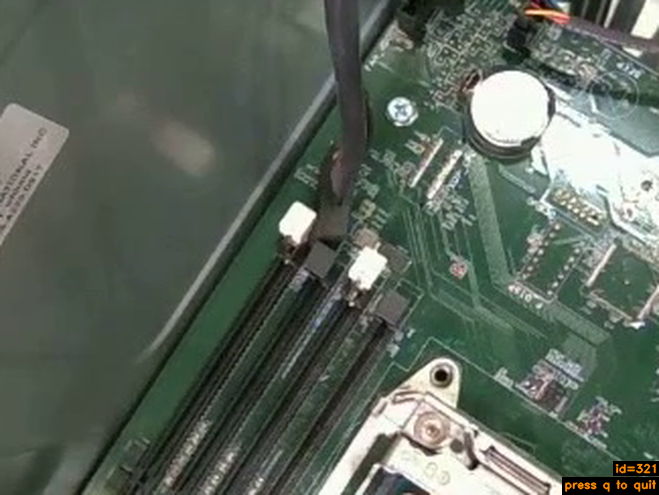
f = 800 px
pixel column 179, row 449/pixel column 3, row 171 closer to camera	pixel column 3, row 171
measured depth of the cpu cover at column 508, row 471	19.1 centimeters
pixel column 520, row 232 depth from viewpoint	20.5 centimeters
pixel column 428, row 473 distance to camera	19.3 centimeters
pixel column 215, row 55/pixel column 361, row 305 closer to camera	pixel column 215, row 55
